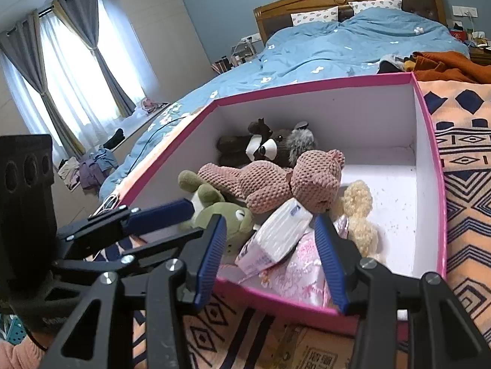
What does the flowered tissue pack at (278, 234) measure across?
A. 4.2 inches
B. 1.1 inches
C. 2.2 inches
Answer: B
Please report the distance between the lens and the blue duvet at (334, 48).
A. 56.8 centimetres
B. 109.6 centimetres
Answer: B
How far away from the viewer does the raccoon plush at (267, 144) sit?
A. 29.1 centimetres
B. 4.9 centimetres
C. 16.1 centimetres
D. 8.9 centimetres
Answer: A
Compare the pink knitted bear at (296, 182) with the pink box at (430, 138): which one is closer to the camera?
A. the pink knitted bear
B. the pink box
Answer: B
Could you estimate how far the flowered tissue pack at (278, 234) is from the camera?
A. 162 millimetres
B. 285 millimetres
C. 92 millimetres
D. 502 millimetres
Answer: A
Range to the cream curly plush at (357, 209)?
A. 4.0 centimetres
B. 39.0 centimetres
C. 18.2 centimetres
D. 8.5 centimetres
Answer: C
